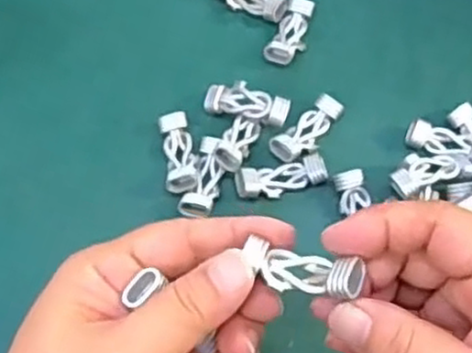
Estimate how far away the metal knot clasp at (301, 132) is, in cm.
36.2
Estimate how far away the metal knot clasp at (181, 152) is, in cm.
35.5
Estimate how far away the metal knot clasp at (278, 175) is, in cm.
34.8
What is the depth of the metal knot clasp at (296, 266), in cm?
24.0
